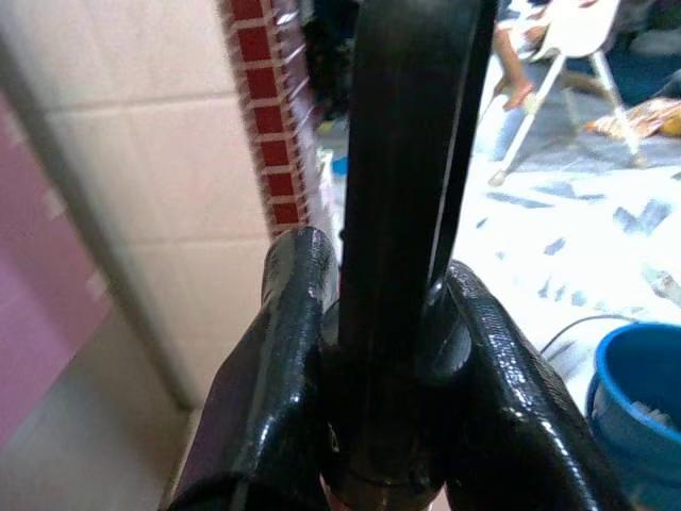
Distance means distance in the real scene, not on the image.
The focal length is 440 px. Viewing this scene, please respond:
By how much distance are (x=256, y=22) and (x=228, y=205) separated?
0.282m

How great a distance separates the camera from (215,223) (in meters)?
0.736

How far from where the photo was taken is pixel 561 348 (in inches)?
43.04

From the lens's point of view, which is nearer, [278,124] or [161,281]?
[278,124]

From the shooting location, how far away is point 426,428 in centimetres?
6.2

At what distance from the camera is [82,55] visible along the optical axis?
0.599 metres

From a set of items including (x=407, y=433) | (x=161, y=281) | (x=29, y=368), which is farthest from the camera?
(x=161, y=281)

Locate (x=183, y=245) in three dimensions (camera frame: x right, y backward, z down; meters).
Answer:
(-0.285, -0.773, -0.017)

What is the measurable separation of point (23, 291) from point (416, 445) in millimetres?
633

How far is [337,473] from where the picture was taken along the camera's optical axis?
0.070m

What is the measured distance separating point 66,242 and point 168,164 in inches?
7.29

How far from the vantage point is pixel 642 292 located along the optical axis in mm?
1221

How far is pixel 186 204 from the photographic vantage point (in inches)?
28.42

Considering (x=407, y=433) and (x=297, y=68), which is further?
(x=297, y=68)

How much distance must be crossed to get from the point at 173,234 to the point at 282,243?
725 millimetres

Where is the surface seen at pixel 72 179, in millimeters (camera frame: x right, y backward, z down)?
(-450, -718, -126)

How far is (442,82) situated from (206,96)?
620 mm

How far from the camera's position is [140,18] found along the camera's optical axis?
56.2cm

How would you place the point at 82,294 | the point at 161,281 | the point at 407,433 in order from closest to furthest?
the point at 407,433, the point at 82,294, the point at 161,281

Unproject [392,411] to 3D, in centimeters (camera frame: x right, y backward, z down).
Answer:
(0.7, -6.1, 2.2)

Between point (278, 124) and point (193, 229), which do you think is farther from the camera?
point (193, 229)

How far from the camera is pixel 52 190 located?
61.0 cm

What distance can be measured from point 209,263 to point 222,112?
0.285 metres
